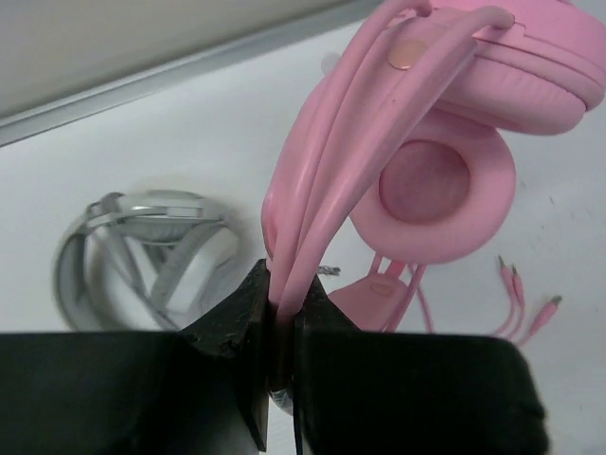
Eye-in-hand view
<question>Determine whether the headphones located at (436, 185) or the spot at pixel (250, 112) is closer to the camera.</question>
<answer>the headphones located at (436, 185)</answer>
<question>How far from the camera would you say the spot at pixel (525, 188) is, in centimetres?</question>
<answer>approx. 45.1 centimetres</answer>
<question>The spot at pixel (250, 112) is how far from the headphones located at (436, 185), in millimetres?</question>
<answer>approx. 343 millimetres</answer>
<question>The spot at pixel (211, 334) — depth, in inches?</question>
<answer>approx. 3.0 inches</answer>
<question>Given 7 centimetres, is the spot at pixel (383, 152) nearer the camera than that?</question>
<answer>no</answer>
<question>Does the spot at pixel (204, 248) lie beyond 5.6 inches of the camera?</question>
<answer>yes</answer>
